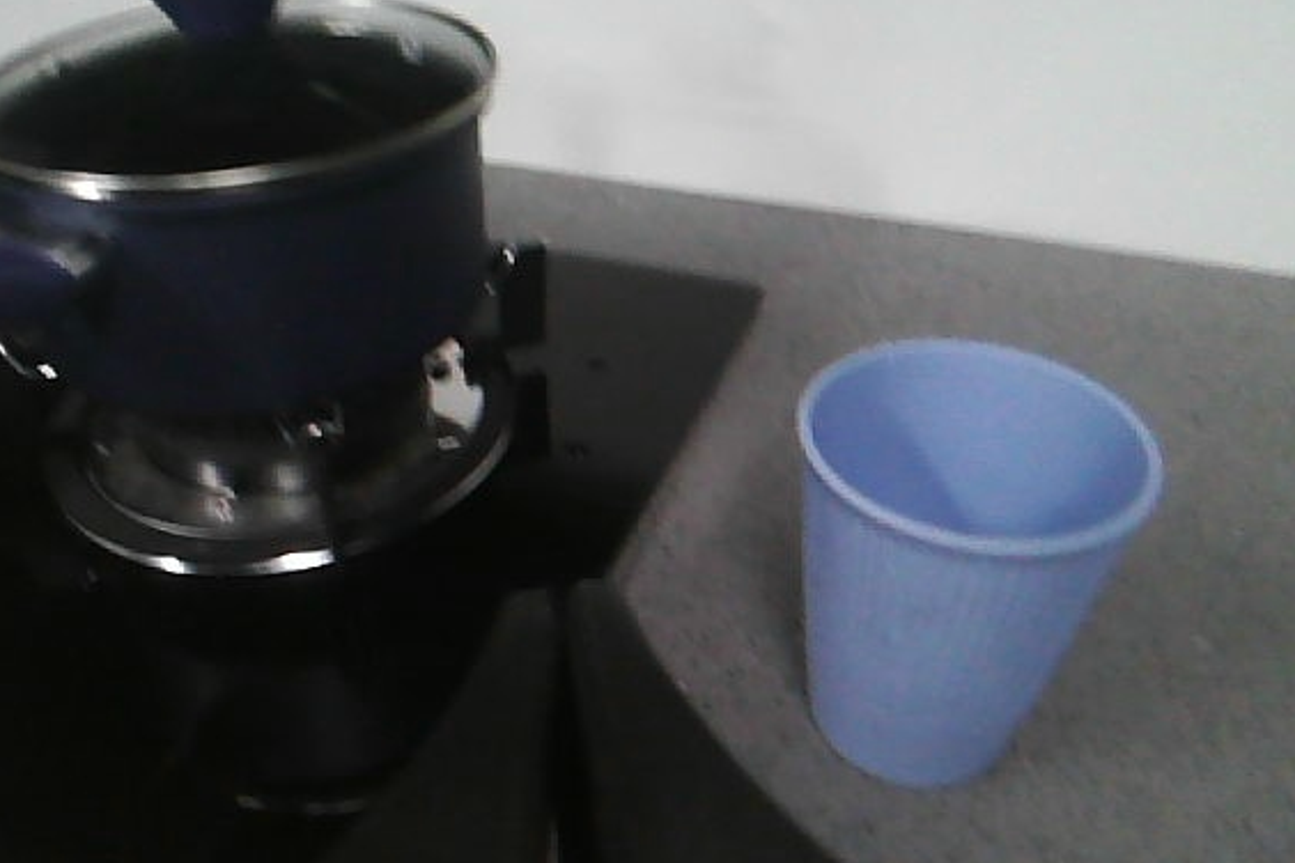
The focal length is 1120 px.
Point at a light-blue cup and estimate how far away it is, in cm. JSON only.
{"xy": [981, 480], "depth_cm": 30.9}
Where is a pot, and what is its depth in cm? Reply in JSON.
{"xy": [235, 193], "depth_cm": 30.1}
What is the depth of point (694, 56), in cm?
58.2
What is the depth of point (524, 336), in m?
0.459
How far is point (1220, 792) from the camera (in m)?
0.309
